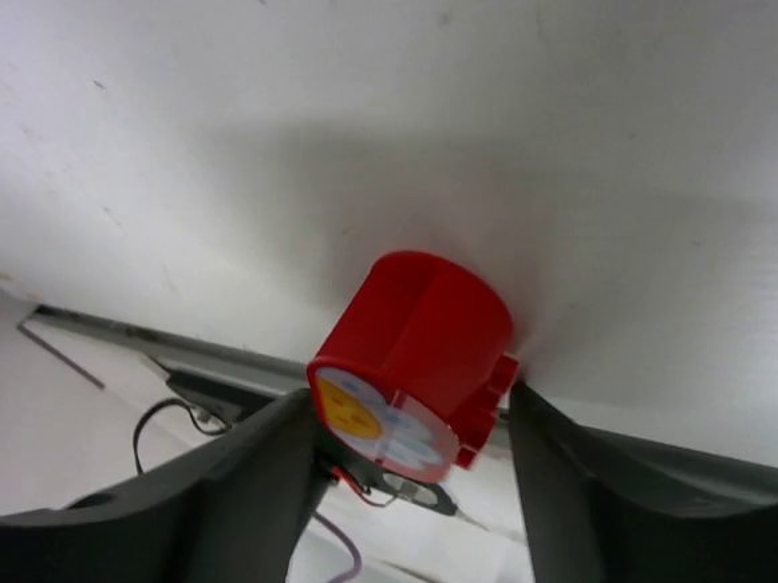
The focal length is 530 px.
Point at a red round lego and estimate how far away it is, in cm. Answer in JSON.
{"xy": [411, 374], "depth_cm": 10.2}
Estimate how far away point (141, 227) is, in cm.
17.5
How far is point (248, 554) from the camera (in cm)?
9.2
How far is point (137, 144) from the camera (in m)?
0.133
